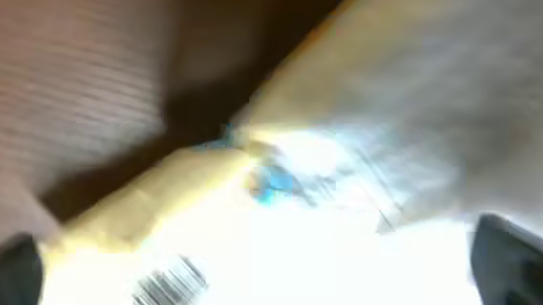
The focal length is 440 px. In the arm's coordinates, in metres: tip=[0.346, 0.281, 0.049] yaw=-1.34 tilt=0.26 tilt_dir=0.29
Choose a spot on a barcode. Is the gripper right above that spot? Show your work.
Barcode: at (171, 293)
Spot straight below the gripper: (246, 211)
Offset right in the picture ~ -0.022 m
Offset up in the picture ~ -0.026 m
Picture right, in the arm's axes = (cos(yaw), sin(yaw)) = (cos(-1.34), sin(-1.34)) = (0.229, -0.973)
Picture up, in the arm's axes = (-sin(yaw), cos(yaw)) = (0.973, 0.229)
Move = offset right * picture right + offset up * picture up = -0.022 * (0.229, -0.973) + (-0.026) * (0.973, 0.229) = (-0.030, 0.015) m
Target = tip + move = (0.346, 0.281) + (-0.030, 0.015) = (0.316, 0.296) m
Length of the move = sqrt((-0.030)**2 + 0.015**2) = 0.034 m
Lined up (within 0.02 m)? 0.034 >= 0.02, so no
